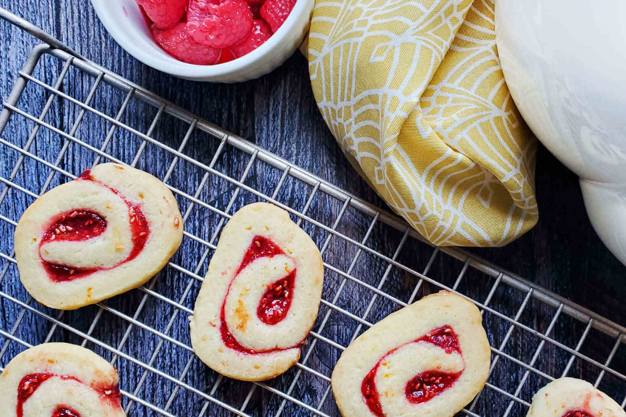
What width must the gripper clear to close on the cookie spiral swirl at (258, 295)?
4.2 centimeters
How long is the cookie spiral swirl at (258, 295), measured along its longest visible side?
6.3 centimeters
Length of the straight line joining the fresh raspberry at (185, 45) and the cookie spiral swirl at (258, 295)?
9.1 centimeters
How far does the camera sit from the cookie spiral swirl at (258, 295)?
36.7 centimeters
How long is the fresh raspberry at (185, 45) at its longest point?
2.6 centimeters
